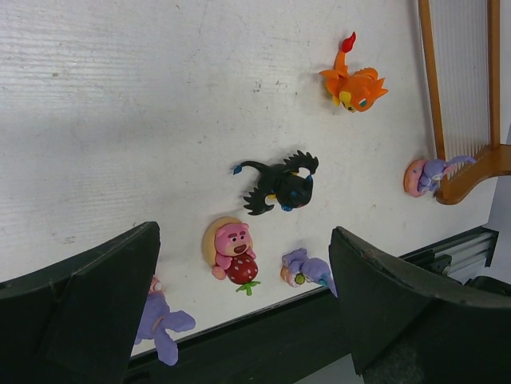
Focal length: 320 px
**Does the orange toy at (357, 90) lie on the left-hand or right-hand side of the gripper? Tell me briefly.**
Going by the photo, right.

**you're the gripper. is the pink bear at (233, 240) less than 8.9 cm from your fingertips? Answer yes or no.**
no

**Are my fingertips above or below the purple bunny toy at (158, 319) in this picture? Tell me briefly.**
In the picture, the fingertips are above the purple bunny toy at (158, 319).

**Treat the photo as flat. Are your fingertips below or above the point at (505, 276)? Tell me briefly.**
The fingertips appear above the point at (505, 276) in the photo.

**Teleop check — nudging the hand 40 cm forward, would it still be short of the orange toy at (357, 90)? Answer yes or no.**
no

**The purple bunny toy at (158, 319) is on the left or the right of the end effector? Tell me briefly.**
Hmm, left.

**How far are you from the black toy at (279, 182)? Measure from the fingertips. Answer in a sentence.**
Distance is 17.9 cm.

